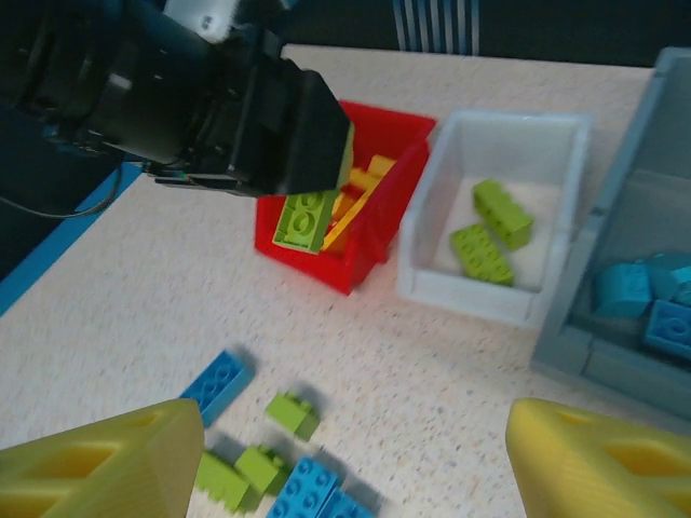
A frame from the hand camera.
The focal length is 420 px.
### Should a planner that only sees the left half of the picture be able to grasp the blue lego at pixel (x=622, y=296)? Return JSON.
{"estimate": "no"}

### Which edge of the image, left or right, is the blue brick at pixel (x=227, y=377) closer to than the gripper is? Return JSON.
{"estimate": "left"}

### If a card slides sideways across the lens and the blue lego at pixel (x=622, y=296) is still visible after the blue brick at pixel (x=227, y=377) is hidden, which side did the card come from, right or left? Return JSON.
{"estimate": "left"}

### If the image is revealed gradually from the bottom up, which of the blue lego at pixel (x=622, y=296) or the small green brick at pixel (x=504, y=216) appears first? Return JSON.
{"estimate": "the blue lego"}

